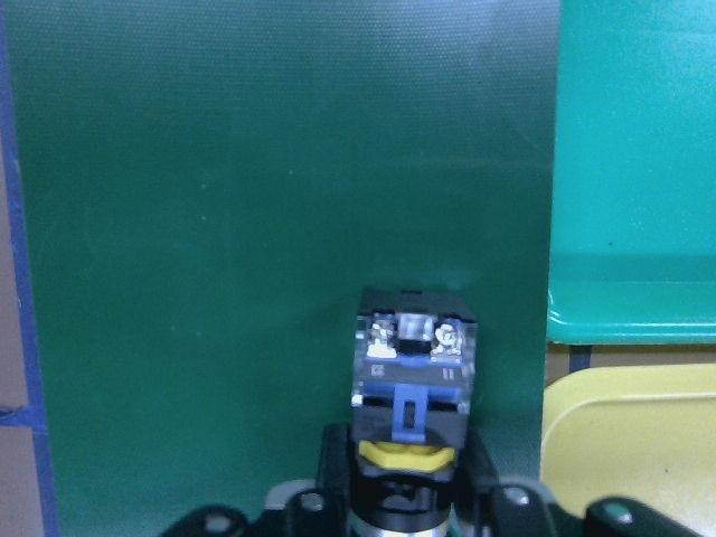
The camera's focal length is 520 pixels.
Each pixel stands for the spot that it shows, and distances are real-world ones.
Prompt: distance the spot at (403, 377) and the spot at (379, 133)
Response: 6.8 centimeters.

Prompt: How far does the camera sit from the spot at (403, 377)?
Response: 13.5 centimeters.

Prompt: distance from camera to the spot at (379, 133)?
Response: 14.8 centimeters.

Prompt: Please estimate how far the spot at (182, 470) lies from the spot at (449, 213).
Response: 11.2 centimeters.

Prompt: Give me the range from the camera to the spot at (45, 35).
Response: 13.8 centimeters.

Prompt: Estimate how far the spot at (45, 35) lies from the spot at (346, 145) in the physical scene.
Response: 8.6 centimeters.

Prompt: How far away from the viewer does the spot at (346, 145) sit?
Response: 14.8 centimeters.

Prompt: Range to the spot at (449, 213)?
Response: 15.2 centimeters.

